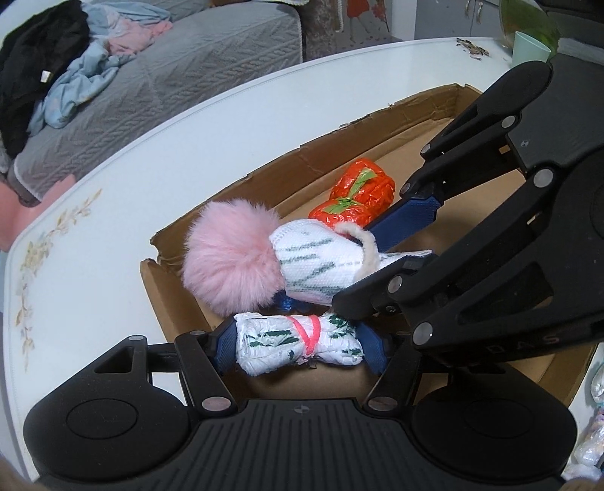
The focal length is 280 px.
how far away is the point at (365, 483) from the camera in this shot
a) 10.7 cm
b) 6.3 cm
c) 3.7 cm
c
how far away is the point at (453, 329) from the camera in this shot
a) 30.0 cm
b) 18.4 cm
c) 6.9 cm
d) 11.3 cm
c
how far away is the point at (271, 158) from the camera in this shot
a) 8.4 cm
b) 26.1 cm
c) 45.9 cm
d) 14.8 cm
b
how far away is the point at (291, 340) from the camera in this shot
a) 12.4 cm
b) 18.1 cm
a
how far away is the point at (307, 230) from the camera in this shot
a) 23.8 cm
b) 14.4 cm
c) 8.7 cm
b
